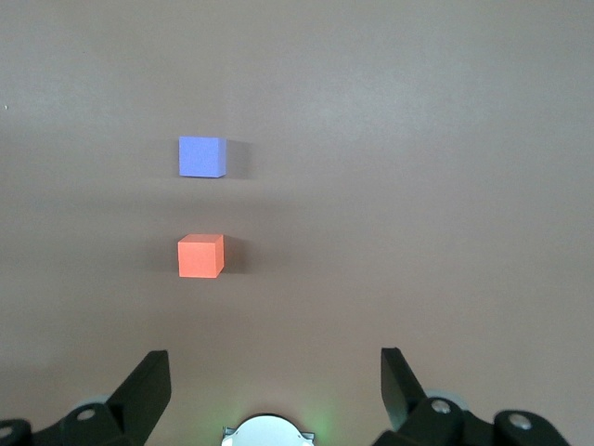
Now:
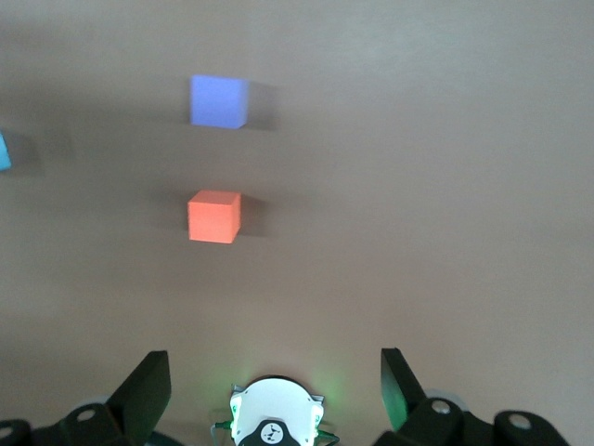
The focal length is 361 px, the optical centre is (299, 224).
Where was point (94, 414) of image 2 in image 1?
on the gripper
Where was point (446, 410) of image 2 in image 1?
on the gripper
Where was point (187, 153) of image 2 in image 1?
[176, 202]
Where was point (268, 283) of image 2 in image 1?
[253, 318]
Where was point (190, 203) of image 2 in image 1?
[179, 243]
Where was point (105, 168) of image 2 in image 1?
[104, 219]
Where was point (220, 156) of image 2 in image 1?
[205, 203]
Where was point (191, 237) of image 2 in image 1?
[180, 274]
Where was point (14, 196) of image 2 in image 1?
[20, 249]
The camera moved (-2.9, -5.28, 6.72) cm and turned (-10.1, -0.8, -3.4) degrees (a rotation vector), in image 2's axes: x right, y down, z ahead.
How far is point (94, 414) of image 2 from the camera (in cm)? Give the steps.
In image 1: it moves with the camera, so can't triangulate
Estimated depth ≈ 10.3 cm
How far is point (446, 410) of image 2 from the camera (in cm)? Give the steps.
In image 1: it moves with the camera, so can't triangulate
Estimated depth ≈ 10.1 cm
